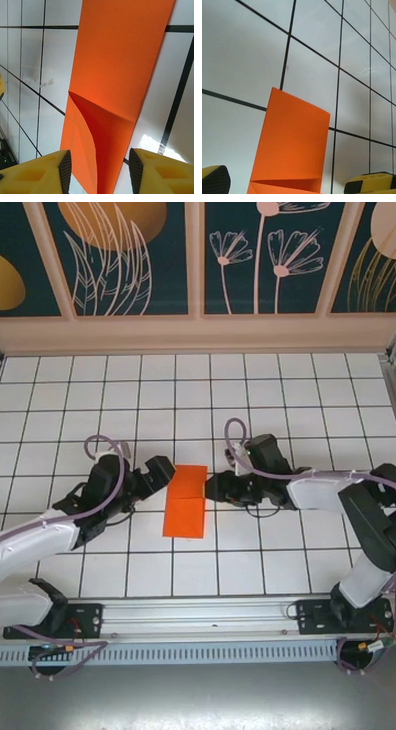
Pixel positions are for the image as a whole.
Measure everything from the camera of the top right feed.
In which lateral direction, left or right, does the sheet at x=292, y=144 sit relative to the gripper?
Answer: left
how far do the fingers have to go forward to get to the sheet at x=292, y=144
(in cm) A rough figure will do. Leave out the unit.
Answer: 10
